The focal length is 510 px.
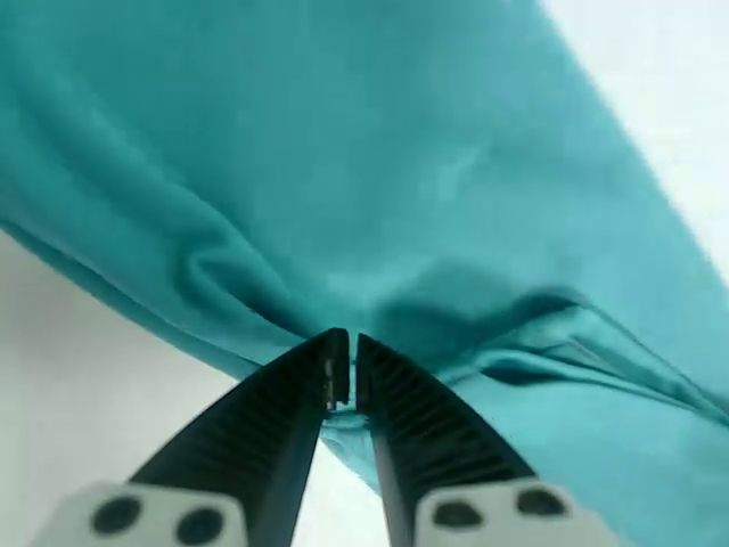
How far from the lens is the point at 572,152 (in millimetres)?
139

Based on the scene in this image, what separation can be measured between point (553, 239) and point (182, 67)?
0.360 ft

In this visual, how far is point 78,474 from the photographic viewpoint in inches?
6.38

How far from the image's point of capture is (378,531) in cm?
17.2

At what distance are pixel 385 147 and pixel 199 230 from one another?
55 millimetres

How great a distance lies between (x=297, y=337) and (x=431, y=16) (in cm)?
9.3

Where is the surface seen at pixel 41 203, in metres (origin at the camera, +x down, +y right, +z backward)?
(-0.018, -0.088, -0.135)

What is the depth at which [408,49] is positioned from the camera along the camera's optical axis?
130mm

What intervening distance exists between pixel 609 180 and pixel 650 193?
0.012 meters

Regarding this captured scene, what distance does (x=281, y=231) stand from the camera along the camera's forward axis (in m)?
0.143

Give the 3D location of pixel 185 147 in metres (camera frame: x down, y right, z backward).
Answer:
(-0.034, -0.051, -0.137)

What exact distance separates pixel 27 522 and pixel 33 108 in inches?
5.18

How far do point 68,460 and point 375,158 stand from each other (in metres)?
0.133

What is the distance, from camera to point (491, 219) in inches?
5.74

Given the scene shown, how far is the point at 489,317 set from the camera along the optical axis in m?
0.152

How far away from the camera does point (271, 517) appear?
0.083 metres

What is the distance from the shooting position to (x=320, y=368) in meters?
0.115

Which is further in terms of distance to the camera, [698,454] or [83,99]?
[698,454]

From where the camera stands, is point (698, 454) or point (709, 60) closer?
point (709, 60)

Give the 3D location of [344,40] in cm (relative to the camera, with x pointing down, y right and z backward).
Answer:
(-5.9, -0.8, -13.0)
